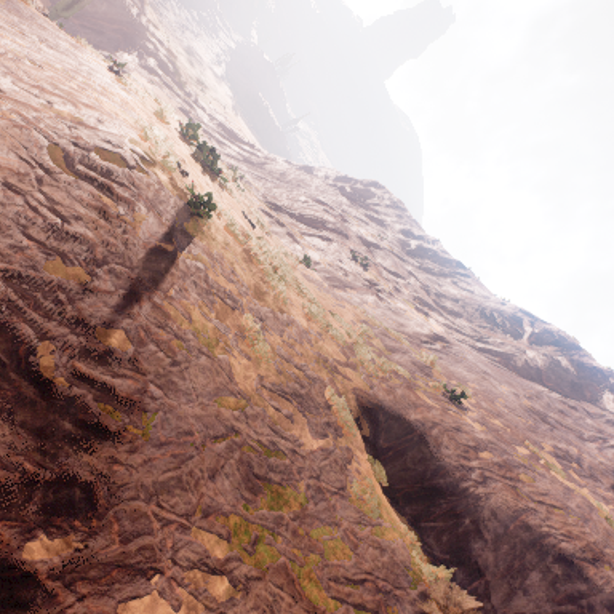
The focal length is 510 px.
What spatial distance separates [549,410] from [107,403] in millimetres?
22571

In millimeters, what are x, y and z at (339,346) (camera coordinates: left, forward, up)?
(-690, 12164, -945)

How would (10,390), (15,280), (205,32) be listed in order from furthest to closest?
(205,32)
(15,280)
(10,390)

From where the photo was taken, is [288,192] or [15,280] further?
[288,192]

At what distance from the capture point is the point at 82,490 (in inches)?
192

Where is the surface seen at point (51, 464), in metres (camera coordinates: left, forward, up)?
(2.60, 4.80, -1.60)

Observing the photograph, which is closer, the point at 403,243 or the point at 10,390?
the point at 10,390

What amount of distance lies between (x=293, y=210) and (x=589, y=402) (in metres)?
20.7

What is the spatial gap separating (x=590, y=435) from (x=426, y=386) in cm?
1268

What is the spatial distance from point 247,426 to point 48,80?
6.49 metres

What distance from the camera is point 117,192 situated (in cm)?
736

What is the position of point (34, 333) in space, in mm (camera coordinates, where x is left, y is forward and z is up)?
(3020, 5284, -291)

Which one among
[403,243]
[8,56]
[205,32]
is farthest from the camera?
[205,32]

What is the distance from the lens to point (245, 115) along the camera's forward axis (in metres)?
77.3

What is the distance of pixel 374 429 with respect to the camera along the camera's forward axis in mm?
11264

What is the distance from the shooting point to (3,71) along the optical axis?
292 inches

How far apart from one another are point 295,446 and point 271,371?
139 cm

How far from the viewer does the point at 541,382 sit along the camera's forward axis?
3256 cm

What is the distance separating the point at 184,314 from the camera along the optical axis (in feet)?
24.2

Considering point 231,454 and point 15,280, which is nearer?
point 15,280

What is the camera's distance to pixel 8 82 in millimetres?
7259

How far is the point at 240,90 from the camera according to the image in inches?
3120

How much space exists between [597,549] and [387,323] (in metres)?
11.0
